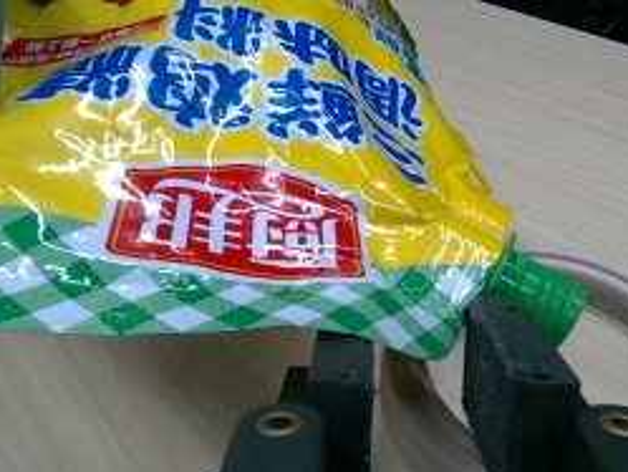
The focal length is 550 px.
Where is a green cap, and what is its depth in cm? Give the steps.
Position in the image: (525, 283)
Edge pixels: (496, 265), (576, 319)
Size in pixels = sqrt((576 - 496)^2 + (319 - 265)^2) = 97 px
Actual size ≈ 1.7 cm
Distance = focal length * actual size / size in pixels = 550 * 1.7 / 97 = 9.6 cm
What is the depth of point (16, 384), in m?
0.229
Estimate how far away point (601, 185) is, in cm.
34.6
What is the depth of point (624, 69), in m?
0.480
